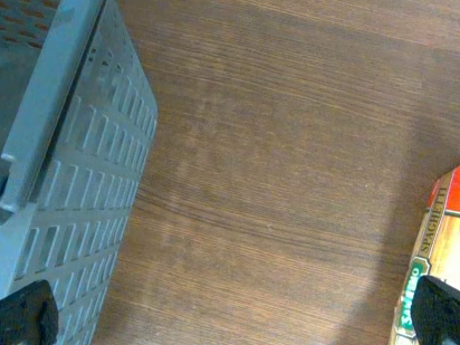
What is the lateral distance, with direction, from the gripper tips to the grey basket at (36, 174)?
[A] 81 mm to the left
[B] 81 mm to the right
[A]
Tell me the up/down offset of the grey basket relative to the end effector's line of sight in the wrist image.
6 mm up
